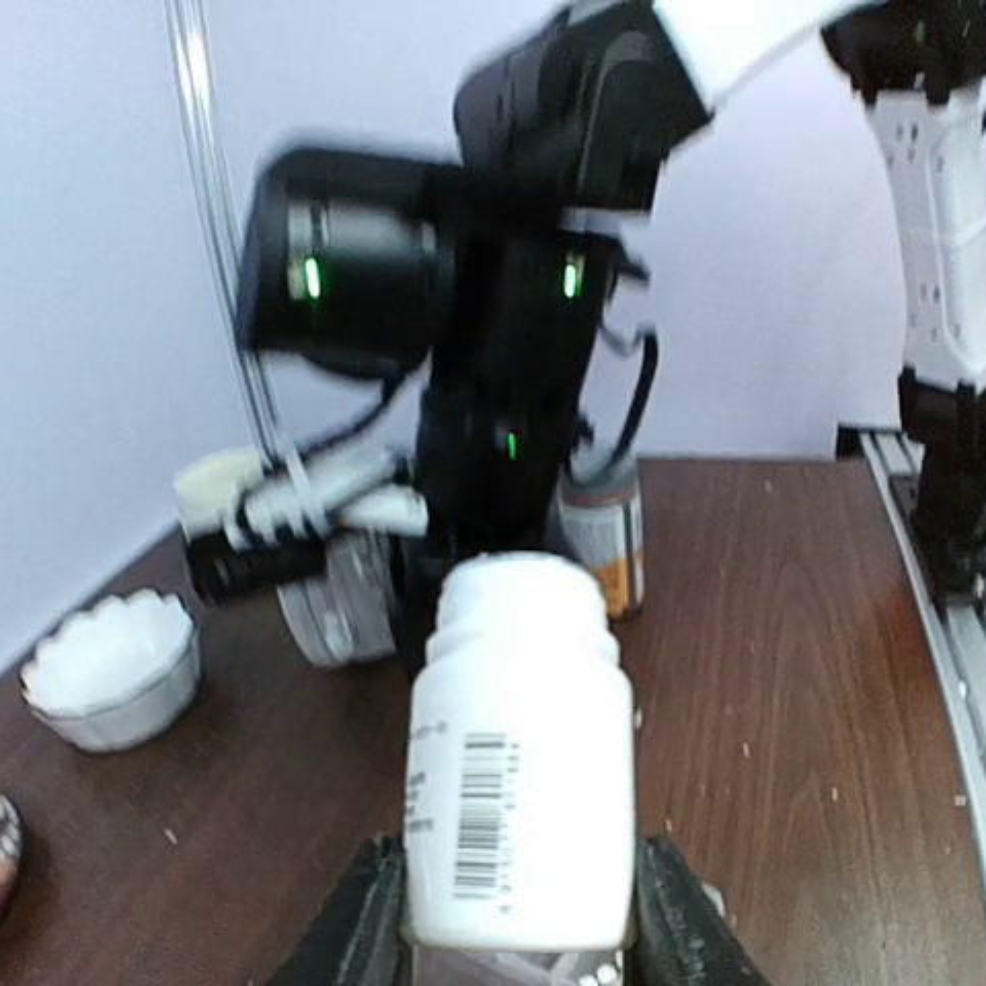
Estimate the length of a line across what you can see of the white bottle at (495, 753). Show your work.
Physical size ≈ 3.0 cm
Endpoints: (409, 753), (631, 753)
Apparent size = 631 - 409 = 222 px
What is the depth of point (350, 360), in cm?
20.1
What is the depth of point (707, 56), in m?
0.20
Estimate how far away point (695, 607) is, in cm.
46.0
